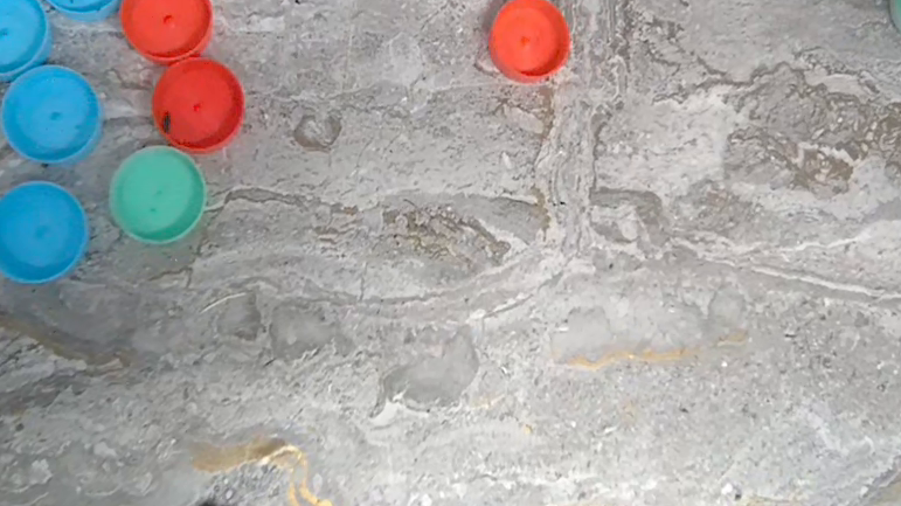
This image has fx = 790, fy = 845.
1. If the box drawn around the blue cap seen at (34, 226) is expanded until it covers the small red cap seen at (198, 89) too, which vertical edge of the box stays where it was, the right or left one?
left
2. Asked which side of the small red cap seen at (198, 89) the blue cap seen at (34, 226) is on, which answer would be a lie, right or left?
right
